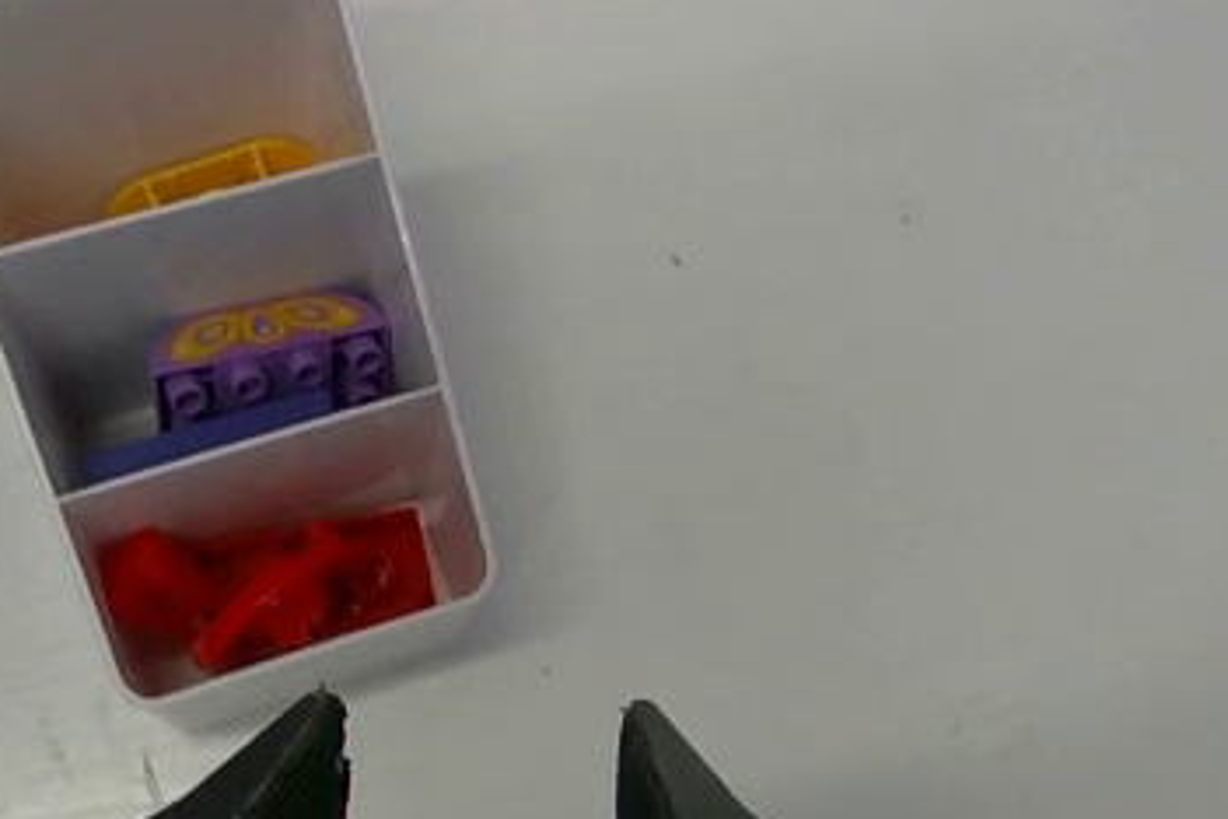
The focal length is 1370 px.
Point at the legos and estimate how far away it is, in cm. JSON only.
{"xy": [267, 586], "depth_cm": 34.0}
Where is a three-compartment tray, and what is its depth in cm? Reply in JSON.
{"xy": [113, 61], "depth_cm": 31.9}
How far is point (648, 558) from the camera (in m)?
0.417
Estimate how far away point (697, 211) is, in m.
0.448
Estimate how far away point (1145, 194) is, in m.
0.471
